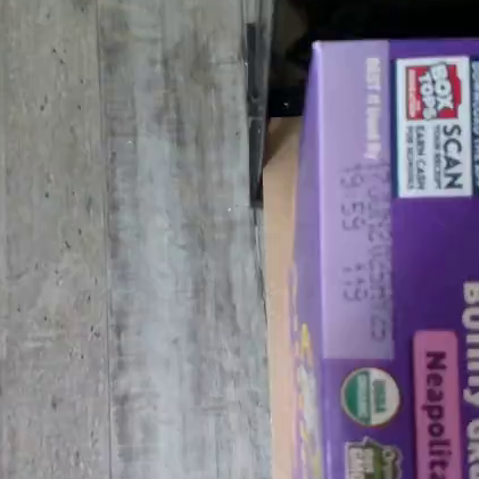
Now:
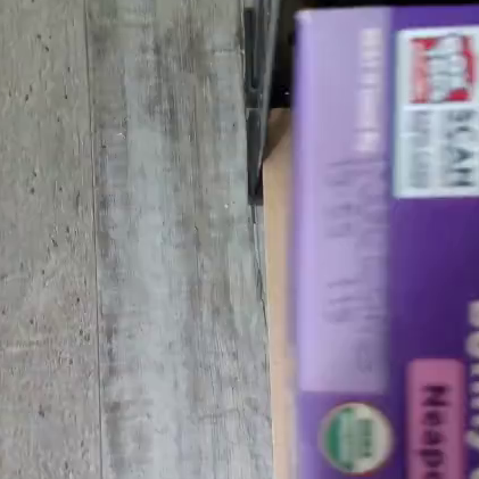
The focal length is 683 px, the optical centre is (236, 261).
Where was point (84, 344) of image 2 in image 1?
[95, 339]
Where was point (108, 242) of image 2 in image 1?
[118, 244]
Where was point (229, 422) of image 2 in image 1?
[231, 414]
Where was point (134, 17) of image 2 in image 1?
[144, 32]
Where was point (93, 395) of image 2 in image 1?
[103, 388]
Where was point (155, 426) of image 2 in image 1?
[161, 417]
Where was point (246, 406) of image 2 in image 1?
[247, 399]
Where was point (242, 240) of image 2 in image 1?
[244, 242]
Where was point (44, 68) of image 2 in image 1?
[59, 81]
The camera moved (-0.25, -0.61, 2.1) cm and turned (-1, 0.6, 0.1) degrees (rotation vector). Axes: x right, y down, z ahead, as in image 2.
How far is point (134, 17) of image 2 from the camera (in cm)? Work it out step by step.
Match in image 1: (144, 32)
Lens distortion: small
Without the rotation = (144, 32) rotated by (1, -0.6, -0.1) degrees = (136, 18)
Parallax in x = 136 - 134 = 2 px, too small to triangulate
Depth by eye ≈ 38.5 cm
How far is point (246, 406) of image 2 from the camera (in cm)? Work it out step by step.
Match in image 1: (247, 399)
Lens distortion: small
Without the rotation = (247, 399) rotated by (1, -0.6, -0.1) degrees = (240, 387)
Parallax in y = 387 - 406 = -19 px
Pixels from centre = 387 - 261 = 126 px
Depth = (focal length · move down - pixels from centre · move ahead) / parallax = (683 · (-0.61) - 126 · 2.1) / (-19) = (-416.63 - 264.6) / (-19) = -681.23 / (-19) = 35.9 cm
